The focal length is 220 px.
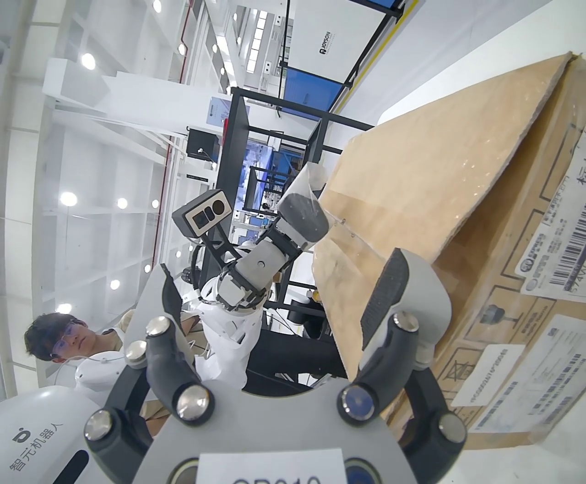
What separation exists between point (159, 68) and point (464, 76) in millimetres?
5802

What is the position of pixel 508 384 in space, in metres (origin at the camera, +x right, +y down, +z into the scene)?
(0.146, 0.094, 0.132)

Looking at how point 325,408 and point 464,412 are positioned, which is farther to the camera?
point 464,412

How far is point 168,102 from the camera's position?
10.921 feet

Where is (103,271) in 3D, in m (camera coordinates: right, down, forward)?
(-3.892, 0.645, 4.595)

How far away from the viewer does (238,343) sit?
0.40m

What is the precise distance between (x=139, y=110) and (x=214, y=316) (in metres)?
4.36

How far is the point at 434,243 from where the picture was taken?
0.378 ft

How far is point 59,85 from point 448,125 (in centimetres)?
483.1

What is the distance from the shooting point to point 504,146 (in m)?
0.09

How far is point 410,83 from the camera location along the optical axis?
5.335ft

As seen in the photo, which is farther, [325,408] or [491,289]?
[491,289]

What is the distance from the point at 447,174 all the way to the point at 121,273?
6209 mm

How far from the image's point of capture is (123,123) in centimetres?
363.1

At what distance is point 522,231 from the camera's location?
10.1 centimetres

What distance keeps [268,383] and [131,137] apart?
561.0 cm

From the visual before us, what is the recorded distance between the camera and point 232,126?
31.04 inches

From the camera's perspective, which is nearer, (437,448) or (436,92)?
(437,448)

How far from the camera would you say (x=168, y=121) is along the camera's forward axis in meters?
3.40

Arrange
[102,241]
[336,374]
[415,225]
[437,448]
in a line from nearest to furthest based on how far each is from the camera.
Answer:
1. [437,448]
2. [415,225]
3. [336,374]
4. [102,241]

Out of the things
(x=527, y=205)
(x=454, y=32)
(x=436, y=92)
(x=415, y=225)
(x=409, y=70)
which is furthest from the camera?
(x=409, y=70)

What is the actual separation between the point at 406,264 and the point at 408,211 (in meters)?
0.08

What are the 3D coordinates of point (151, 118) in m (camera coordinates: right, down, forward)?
(-2.150, -1.942, 3.401)
